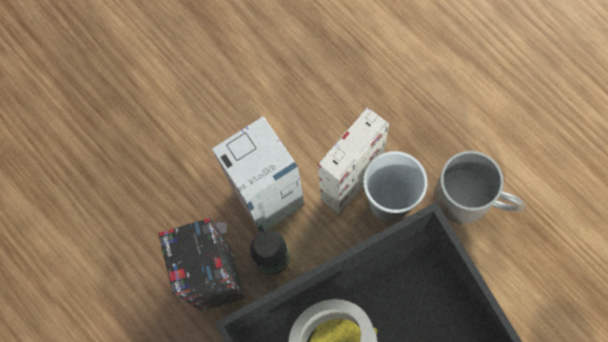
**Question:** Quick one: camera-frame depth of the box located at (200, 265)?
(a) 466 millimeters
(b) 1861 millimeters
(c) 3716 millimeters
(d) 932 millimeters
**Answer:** d

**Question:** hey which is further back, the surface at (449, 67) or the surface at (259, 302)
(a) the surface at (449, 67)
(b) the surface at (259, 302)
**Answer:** a

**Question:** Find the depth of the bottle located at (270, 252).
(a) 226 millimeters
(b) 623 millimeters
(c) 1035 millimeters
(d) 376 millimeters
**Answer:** c

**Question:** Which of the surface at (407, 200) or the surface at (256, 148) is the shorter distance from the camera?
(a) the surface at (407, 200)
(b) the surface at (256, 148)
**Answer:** b

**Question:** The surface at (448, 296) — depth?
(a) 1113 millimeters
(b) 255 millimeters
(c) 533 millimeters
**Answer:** a

